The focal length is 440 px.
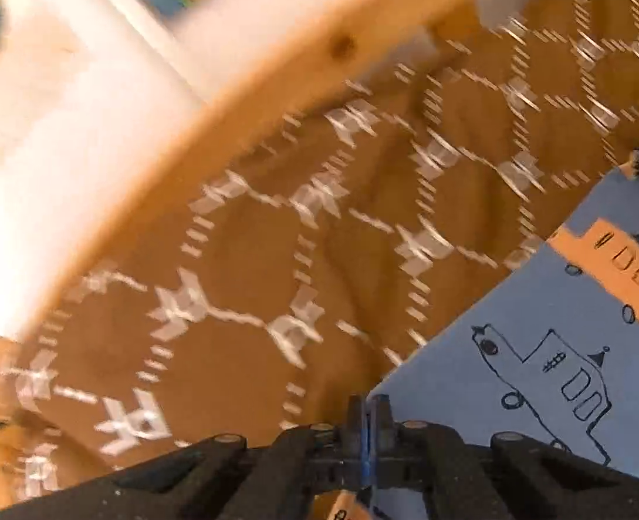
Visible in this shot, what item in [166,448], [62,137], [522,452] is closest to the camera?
[522,452]

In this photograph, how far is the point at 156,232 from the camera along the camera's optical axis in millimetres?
263

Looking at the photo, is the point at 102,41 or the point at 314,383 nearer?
the point at 314,383

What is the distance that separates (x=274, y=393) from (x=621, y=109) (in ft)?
1.08

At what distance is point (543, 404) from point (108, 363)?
22.9 centimetres

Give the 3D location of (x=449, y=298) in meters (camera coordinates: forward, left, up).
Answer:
(0.239, -0.074, -0.021)

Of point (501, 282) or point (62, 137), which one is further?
point (62, 137)

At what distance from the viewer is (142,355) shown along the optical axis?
215 millimetres

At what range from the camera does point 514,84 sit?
0.31 meters

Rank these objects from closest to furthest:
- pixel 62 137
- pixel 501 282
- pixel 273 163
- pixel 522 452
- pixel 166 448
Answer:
pixel 522 452, pixel 166 448, pixel 501 282, pixel 273 163, pixel 62 137

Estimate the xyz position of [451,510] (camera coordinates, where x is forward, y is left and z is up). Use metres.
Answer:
(0.060, -0.021, -0.041)

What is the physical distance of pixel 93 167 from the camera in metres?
0.36

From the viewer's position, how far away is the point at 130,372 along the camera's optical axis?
0.21 m

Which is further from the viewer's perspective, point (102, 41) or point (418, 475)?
point (102, 41)

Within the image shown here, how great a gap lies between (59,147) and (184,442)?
291 millimetres

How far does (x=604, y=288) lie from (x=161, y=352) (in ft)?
0.84

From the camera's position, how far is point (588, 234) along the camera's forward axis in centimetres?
23.5

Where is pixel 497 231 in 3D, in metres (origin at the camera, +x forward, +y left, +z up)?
(0.263, -0.114, 0.020)

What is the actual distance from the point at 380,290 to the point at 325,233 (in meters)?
0.05

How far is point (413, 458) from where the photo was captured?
9.2cm

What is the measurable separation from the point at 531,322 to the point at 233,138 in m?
0.25

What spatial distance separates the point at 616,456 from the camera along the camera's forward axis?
16.8cm

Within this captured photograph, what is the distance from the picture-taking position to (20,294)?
0.38 meters
